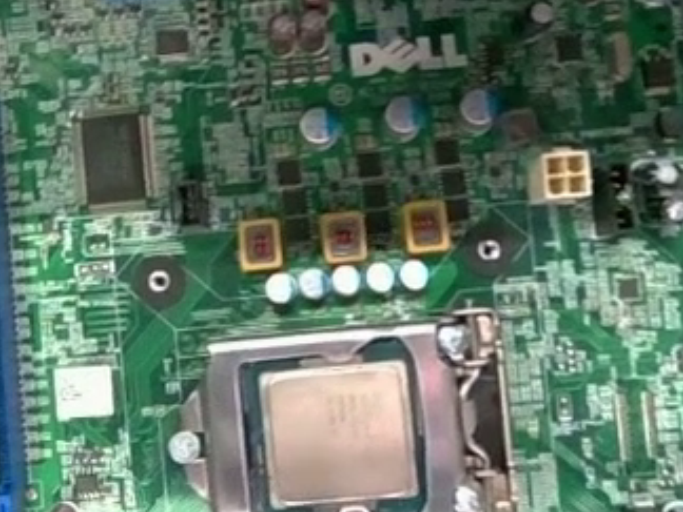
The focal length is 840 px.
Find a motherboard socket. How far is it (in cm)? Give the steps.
Location: (344, 435)
Opposite edges: (205, 447), (509, 420)
Size in pixels = √((509 − 205)² + (447 − 420)²) = 305 px
True size ≈ 6.8 cm
Distance from the camera = focal length × true size / size in pixels = 840 × 6.8 / 305 = 18.7 cm
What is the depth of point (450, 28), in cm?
19.2
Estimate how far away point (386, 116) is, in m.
0.183
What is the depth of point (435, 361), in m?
0.185
